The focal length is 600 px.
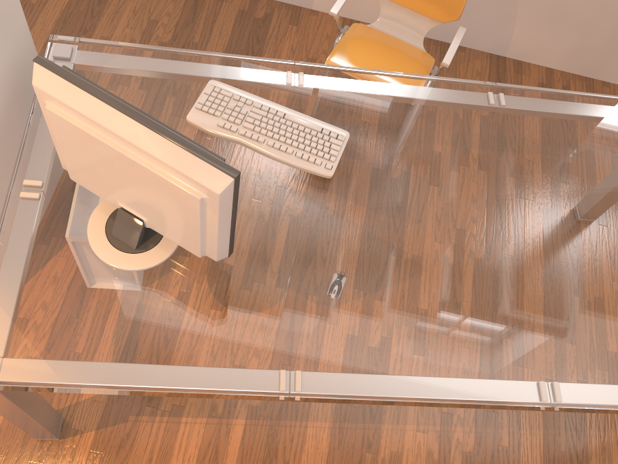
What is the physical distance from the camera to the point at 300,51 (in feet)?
9.92

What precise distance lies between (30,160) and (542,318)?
1474mm

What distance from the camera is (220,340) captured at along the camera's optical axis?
1.50 m

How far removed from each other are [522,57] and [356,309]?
2.22m

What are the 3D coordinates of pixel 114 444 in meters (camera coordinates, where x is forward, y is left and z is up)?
(2.03, 0.66, -0.72)

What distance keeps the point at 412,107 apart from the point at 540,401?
968mm

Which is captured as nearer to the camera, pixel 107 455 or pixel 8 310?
pixel 8 310

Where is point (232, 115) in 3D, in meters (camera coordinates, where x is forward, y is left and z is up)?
(1.80, 0.23, 0.35)

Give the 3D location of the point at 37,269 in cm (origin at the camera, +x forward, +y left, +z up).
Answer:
(151, 68, -9)

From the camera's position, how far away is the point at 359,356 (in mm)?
1532

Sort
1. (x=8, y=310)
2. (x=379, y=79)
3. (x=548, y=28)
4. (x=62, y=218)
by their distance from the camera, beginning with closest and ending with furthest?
(x=8, y=310) → (x=62, y=218) → (x=379, y=79) → (x=548, y=28)

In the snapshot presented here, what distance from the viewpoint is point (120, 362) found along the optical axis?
143 centimetres

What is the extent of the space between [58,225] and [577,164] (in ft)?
5.18

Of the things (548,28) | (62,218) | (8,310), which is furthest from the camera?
(548,28)

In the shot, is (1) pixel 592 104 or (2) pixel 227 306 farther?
(1) pixel 592 104

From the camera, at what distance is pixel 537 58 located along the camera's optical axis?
3.20 meters

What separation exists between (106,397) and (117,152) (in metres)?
1.13

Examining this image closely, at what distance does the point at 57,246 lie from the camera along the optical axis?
1.55 metres

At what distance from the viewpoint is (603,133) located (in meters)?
2.03

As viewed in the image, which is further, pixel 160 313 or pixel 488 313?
pixel 488 313

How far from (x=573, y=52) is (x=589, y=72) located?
175mm

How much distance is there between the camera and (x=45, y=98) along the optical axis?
1.33 meters

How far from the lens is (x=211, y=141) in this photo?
1.77 meters
